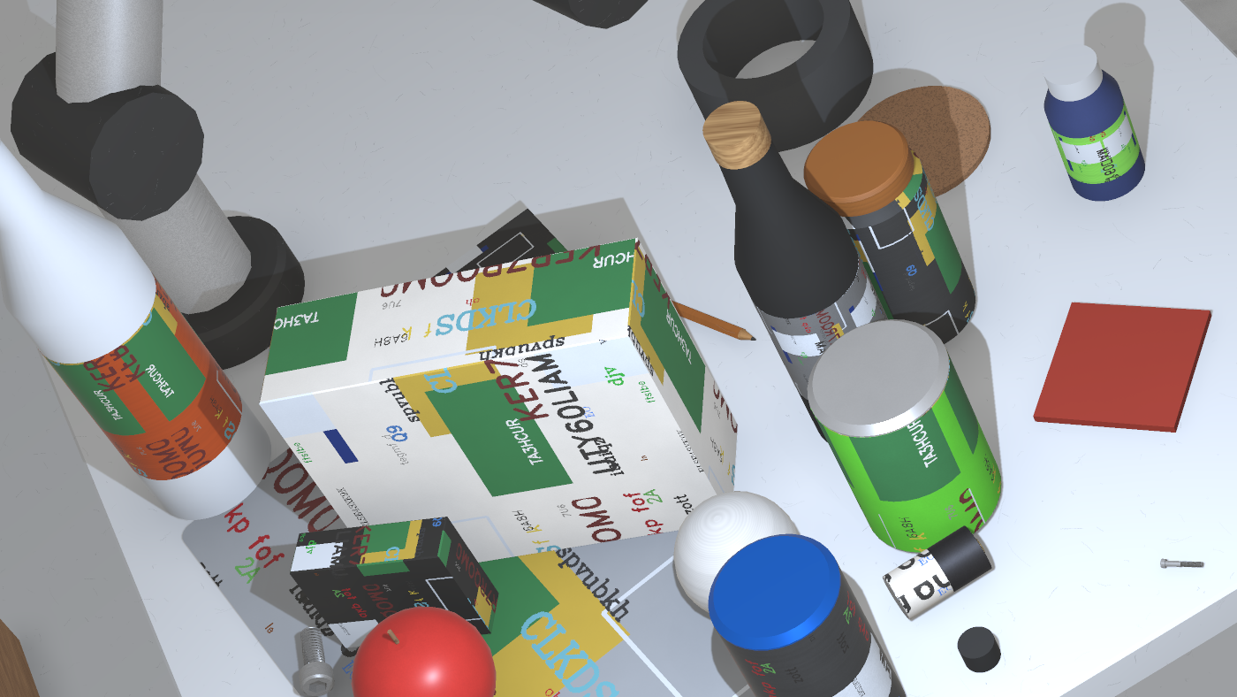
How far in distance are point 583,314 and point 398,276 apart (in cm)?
33.5

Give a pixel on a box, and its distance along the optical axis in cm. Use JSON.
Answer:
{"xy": [390, 575], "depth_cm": 160.1}

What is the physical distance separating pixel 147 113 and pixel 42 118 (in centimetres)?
6.6

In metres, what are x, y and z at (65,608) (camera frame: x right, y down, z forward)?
(-0.549, 0.258, 2.992)

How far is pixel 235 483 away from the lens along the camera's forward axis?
1.76m

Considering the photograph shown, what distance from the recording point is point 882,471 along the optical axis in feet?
4.96

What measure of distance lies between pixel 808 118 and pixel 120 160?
15.79 inches

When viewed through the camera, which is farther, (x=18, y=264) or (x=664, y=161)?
(x=664, y=161)

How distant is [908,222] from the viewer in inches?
62.10

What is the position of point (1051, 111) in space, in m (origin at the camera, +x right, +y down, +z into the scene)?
(0.236, -0.129, 1.640)

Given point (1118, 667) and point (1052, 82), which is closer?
point (1118, 667)

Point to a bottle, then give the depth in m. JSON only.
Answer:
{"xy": [788, 247], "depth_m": 1.515}

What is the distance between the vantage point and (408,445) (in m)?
1.59

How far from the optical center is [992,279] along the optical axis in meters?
1.67

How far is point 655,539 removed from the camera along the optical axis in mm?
1636

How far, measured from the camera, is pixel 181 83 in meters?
2.04

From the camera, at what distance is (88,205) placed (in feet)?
6.53

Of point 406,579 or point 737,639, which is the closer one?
point 737,639

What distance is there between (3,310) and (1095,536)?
2.01m
